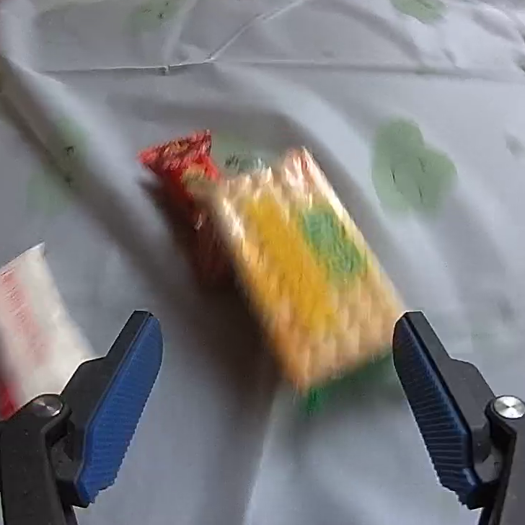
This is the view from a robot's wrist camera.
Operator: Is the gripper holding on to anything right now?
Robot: No, nothing.
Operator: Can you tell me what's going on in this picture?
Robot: An open gripper with blue-padded fingers is over a grey cloth with green patches, where a clear-wrapped pack with yellow and green markings lies by a shiny red packet, with a white and red packet off to the left.
Operator: Checking: how far is the thing near 186,165 from my camera right now? Measure in inches.
Robot: 8.0 inches
Operator: Roughly how far is the cracker pack near 301,266 from the thing near 186,165 in the actual scene? Measure in inches.
Robot: 3.2 inches
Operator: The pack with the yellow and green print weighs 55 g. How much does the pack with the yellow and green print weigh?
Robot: It weighs 55 g.
Operator: For a two-finger grasp, how wide is the cracker pack near 301,266? Measure in inches.
Robot: 1.9 inches
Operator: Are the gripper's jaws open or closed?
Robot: Open.
